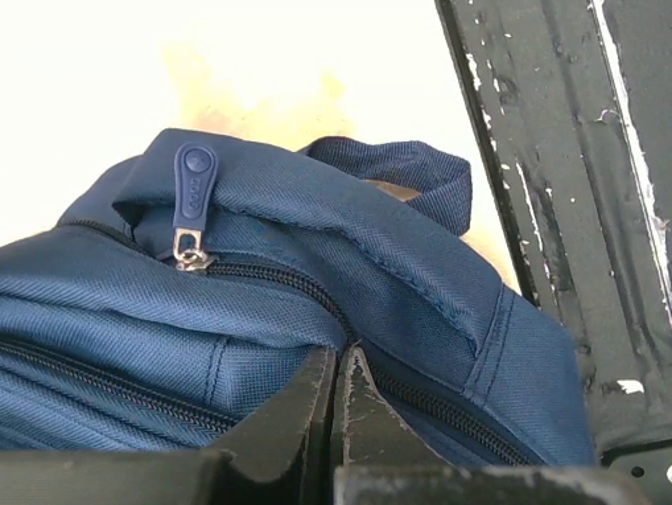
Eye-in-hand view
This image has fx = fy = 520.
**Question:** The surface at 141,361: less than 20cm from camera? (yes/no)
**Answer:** Yes.

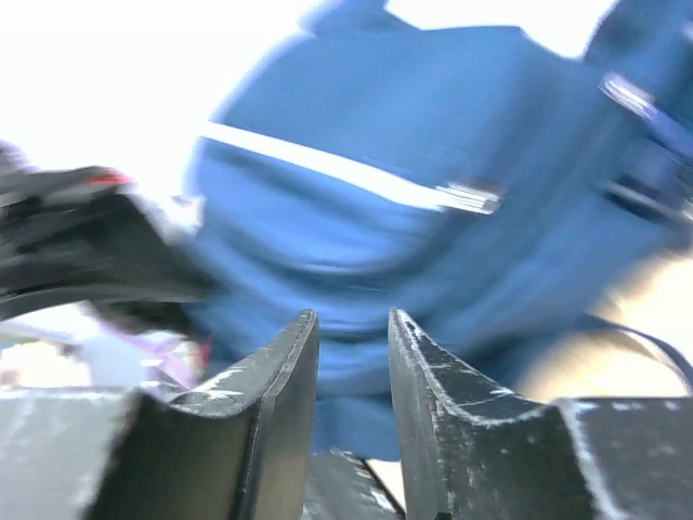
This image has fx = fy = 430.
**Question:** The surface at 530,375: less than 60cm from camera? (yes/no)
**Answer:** Yes.

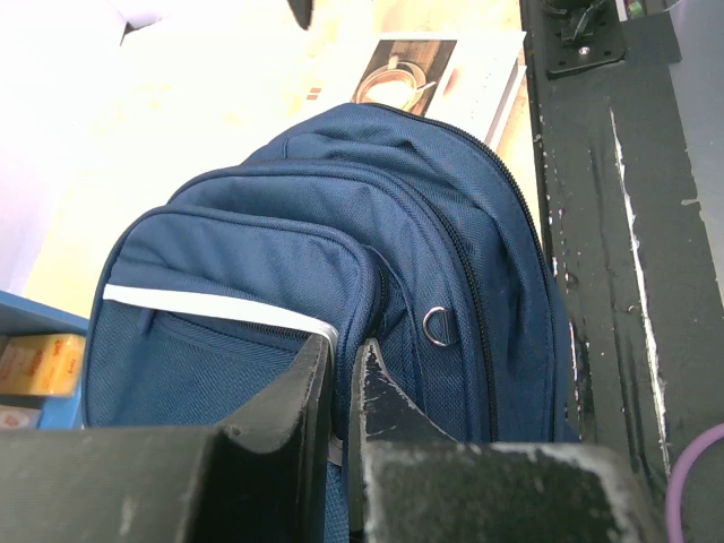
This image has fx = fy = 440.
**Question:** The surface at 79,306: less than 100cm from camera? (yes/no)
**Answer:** Yes.

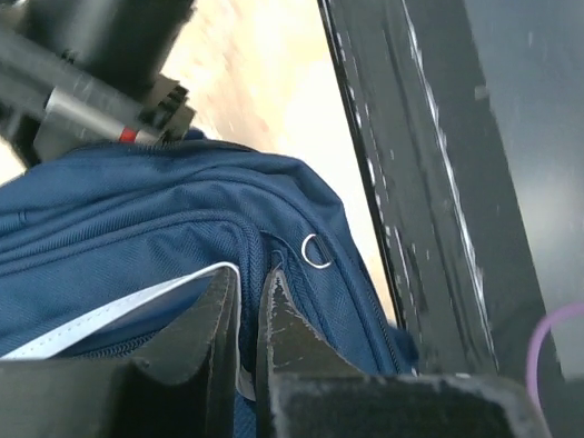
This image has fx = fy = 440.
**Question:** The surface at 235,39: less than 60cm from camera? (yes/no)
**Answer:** Yes.

